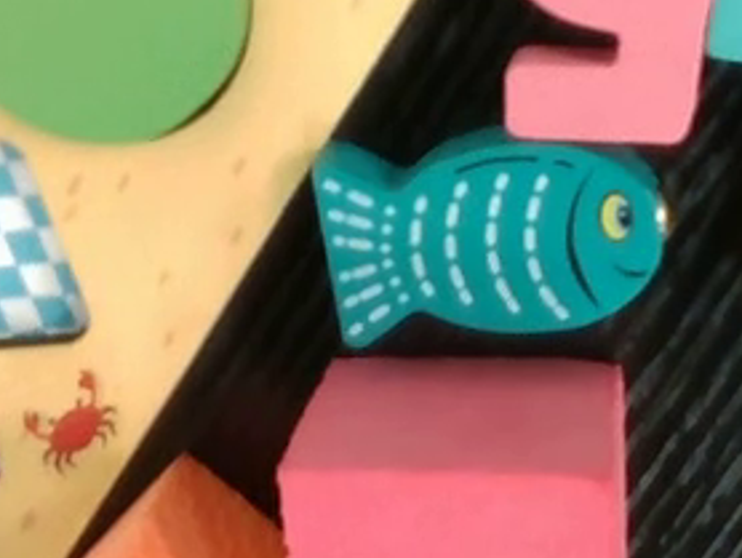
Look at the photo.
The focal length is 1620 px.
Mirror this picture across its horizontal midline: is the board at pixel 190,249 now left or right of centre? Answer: Left
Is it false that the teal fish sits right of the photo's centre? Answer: No
